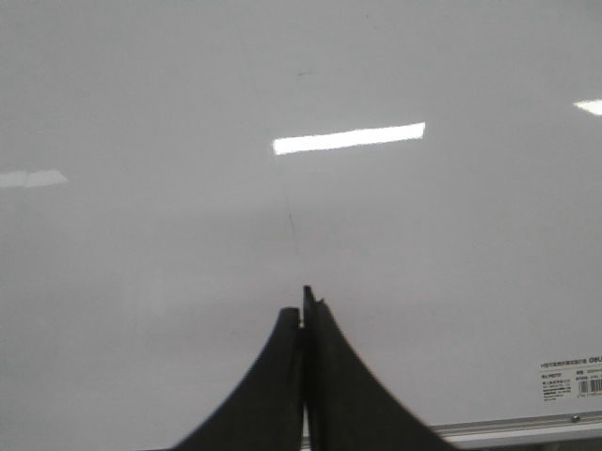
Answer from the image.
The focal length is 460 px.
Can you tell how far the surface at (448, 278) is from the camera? roughly 12.4 inches
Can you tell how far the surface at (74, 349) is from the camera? roughly 13.0 inches
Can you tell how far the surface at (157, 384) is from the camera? roughly 13.0 inches
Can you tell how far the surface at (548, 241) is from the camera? roughly 12.2 inches
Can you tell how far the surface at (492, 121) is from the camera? roughly 12.0 inches
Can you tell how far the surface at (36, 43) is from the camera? roughly 12.2 inches
